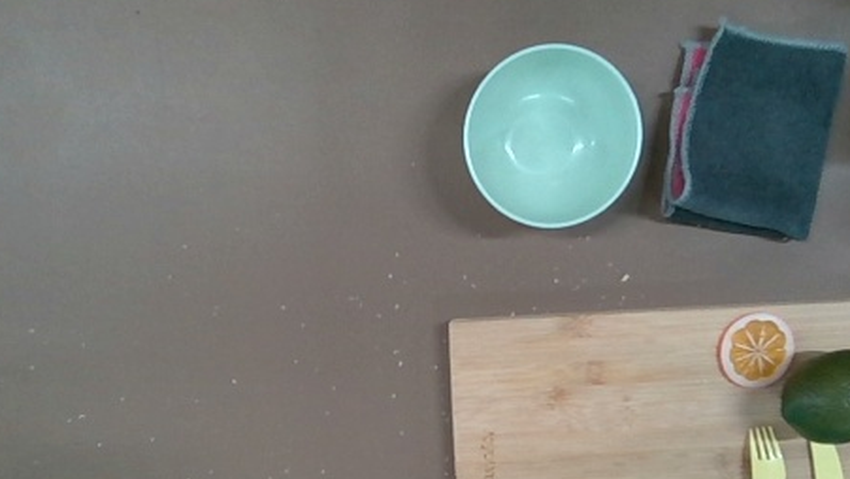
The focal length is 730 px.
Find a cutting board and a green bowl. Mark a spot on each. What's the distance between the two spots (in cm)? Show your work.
Cutting board: pixel (600, 423), depth ≈ 56.6 cm
Green bowl: pixel (553, 127), depth ≈ 52.2 cm
Gap in the image plane ≈ 22.1 cm
Depth gap = 56.6 − 52.2 = 4.4 cm
Total distance = √(gap in the image plane² + depth gap²) = √(22.1² + 4.4²) = 22.5 cm
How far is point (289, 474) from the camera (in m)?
0.590
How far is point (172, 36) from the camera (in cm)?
53.0
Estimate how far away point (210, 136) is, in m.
0.542
